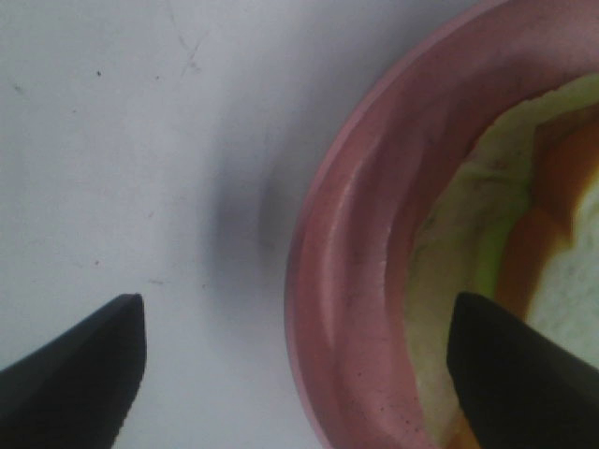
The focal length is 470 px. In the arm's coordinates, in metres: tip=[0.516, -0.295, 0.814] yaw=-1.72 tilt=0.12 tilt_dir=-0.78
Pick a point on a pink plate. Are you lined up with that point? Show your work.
Pink plate: at (356, 263)
Going straight down, the gripper lands at: (285, 245)
Offset right in the image ≈ 0.027 m
Offset up in the image ≈ -0.005 m
Image right, in the arm's axes = (cos(yaw), sin(yaw)) = (cos(-1.72), sin(-1.72)) = (-0.149, -0.989)
Image up, in the arm's axes = (-sin(yaw), cos(yaw)) = (0.989, -0.149)
Move = offset right * image right + offset up * image up = 0.027 * (-0.149, -0.989) + (-0.005) * (0.989, -0.149) = (-0.009, -0.026) m
Goal = tip + move = (0.516, -0.295) + (-0.009, -0.026) = (0.507, -0.321) m
Distance to move = sqrt((-0.009)^2 + (-0.026)^2) = 0.028 m
Lined up (within 0.02 m)? 0.028 >= 0.02, so no
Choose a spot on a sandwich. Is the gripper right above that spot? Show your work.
Sandwich: at (562, 196)
Going straight down, the gripper lands at: (285, 245)
Offset right in the image ≈ 0.079 m
Offset up in the image ≈ 0.029 m
Image right, in the arm's axes = (cos(yaw), sin(yaw)) = (cos(-1.72), sin(-1.72)) = (-0.149, -0.989)
Image up, in the arm's axes = (-sin(yaw), cos(yaw)) = (0.989, -0.149)
Move = offset right * image right + offset up * image up = 0.079 * (-0.149, -0.989) + 0.029 * (0.989, -0.149) = (0.017, -0.082) m
Goal = tip + move = (0.516, -0.295) + (0.017, -0.082) = (0.533, -0.377) m
Distance to move = sqrt(0.017^2 + (-0.082)^2) = 0.084 m
Lined up (within 0.02 m)? 0.084 >= 0.02, so no
